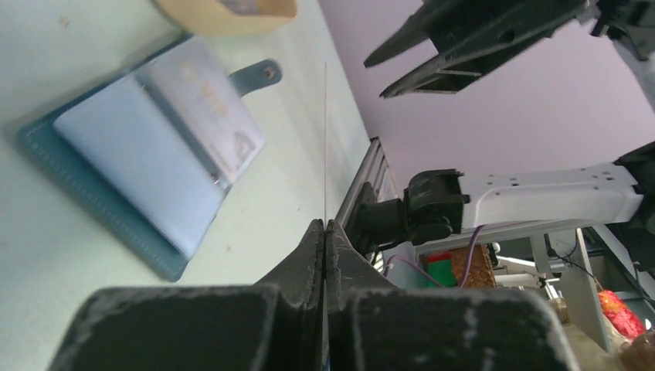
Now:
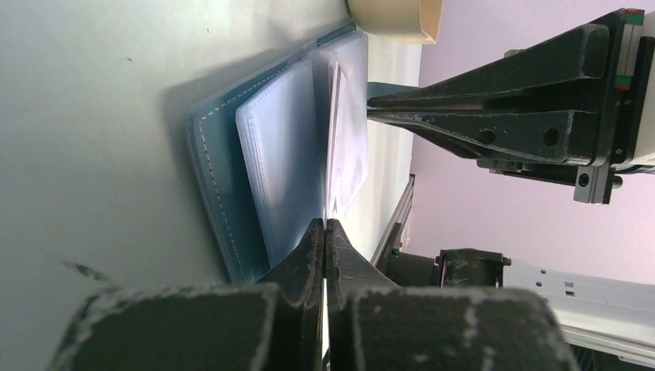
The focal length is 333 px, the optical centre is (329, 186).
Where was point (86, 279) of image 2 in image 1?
out of view
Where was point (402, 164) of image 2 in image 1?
[349, 129]
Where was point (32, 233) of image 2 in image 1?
out of view
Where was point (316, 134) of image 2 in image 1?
[165, 122]
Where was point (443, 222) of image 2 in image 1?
[422, 166]
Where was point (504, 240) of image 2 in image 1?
[483, 159]
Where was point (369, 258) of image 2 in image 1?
[332, 217]
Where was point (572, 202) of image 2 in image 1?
[525, 98]
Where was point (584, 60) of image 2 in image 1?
out of view
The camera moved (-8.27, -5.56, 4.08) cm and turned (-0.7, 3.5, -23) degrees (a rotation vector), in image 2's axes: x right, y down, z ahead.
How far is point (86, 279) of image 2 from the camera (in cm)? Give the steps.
Match in image 1: out of view, so can't triangulate
Depth: about 7.1 cm
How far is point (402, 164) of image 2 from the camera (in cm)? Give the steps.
Match in image 1: (349, 129)
Lens distortion: small
Without the rotation = (349, 129) rotated by (0.7, -3.5, 23) degrees = (351, 133)
Shift in x = 351 - 402 = -51 px
Pixels from centre = 351 - 329 = 22 px
Depth = (focal length * move right - pixels from centre * move ahead) / shift = (333 * (-8.27) - 22 * 4.08) / (-51) = (-2753.91 - 89.76) / (-51) = -2843.67 / (-51) = 55.8 cm
